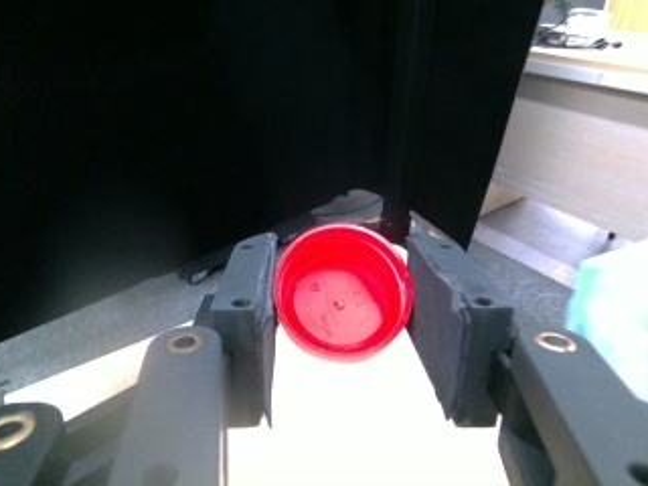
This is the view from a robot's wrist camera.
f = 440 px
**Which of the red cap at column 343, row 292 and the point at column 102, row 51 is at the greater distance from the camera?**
point at column 102, row 51

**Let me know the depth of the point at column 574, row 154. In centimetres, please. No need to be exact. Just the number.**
152

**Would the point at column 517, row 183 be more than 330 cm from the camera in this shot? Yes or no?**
no

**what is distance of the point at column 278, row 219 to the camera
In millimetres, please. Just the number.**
1708

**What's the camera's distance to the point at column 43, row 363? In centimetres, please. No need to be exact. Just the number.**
130

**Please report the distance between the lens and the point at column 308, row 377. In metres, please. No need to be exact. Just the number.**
0.46

